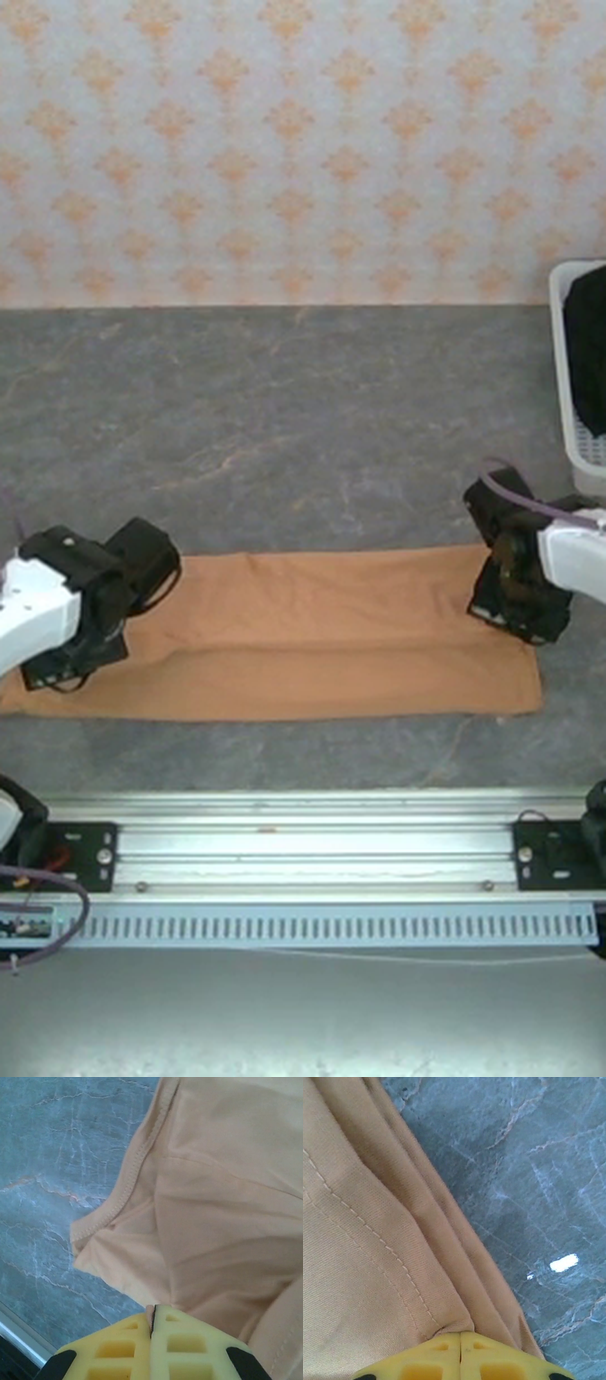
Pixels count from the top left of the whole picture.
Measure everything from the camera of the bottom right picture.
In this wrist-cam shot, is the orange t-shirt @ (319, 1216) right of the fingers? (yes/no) No.
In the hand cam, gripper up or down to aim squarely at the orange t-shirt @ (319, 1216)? up
